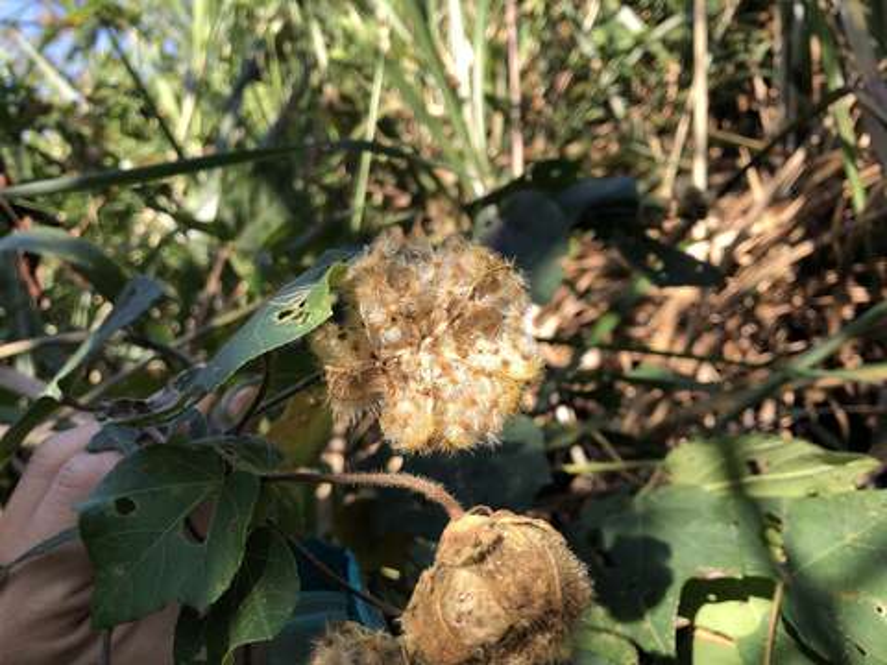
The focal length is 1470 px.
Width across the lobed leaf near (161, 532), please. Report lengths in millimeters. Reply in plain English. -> I'd put it at 42 millimetres.
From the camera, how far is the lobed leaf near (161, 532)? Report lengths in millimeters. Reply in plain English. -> Estimated at 300 millimetres.
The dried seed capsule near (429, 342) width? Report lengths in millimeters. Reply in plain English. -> 41 millimetres or so.
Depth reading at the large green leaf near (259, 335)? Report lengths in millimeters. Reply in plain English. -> Maybe 286 millimetres.
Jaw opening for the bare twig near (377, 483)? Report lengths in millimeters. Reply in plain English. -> That'd be about 3 millimetres.
